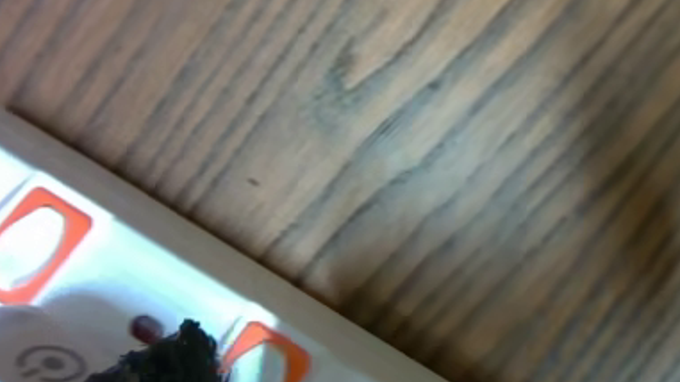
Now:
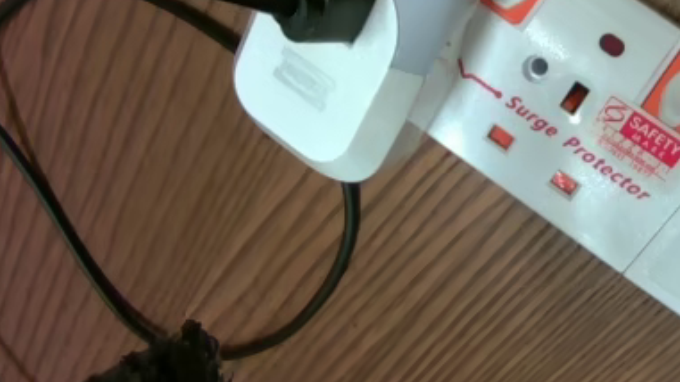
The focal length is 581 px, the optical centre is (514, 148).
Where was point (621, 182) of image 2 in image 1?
out of view
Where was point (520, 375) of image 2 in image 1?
out of view
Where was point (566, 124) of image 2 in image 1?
out of view
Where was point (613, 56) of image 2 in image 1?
out of view
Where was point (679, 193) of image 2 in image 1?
out of view
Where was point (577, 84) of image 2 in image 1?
out of view
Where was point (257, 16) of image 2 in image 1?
out of view
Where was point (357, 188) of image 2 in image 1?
out of view
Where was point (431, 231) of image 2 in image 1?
out of view
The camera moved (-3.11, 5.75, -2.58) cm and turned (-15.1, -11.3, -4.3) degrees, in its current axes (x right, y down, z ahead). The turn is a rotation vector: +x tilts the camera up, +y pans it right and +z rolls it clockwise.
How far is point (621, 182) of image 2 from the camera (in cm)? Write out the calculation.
Match in image 1: out of view, so can't triangulate
Estimated depth ≈ 15.9 cm
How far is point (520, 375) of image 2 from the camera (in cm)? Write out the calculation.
Match in image 1: out of view, so can't triangulate
Estimated depth ≈ 21.7 cm
